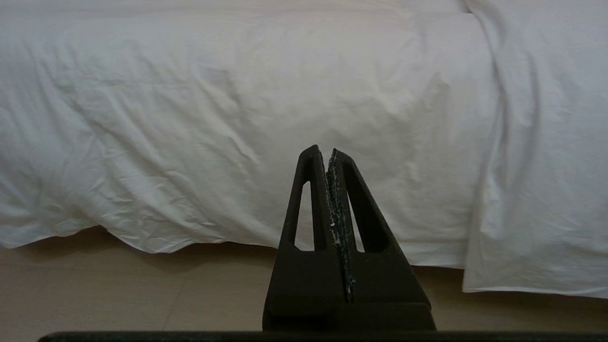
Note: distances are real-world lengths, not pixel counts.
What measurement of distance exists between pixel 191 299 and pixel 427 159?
667mm

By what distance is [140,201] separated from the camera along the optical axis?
614 millimetres

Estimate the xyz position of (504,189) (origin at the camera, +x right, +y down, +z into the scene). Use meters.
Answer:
(0.323, 0.030, 0.493)

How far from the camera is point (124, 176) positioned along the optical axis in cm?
60.7

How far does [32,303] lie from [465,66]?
1.129m

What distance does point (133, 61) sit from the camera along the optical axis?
1.826 ft

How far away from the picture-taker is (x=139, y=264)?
0.864 metres

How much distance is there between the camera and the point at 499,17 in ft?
1.742

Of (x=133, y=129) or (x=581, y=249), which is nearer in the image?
(x=581, y=249)

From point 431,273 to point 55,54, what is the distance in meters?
0.978

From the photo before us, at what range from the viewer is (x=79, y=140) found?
59.5 cm

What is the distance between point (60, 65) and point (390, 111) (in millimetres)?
610

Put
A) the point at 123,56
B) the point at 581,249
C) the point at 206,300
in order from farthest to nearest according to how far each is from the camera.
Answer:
the point at 206,300, the point at 123,56, the point at 581,249

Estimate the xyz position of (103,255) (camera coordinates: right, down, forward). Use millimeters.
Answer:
(-593, 250, 889)

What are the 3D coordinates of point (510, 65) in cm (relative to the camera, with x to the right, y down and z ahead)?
(32.3, -16.5, 47.8)

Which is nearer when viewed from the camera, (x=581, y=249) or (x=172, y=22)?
(x=581, y=249)

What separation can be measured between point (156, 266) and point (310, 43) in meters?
0.726

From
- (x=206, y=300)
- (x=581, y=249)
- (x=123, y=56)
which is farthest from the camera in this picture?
(x=206, y=300)

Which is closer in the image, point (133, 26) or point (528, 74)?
point (528, 74)

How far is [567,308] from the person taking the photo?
73.1cm

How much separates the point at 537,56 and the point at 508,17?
10.0 centimetres

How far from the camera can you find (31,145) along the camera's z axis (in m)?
0.594

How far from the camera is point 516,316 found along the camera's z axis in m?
0.728
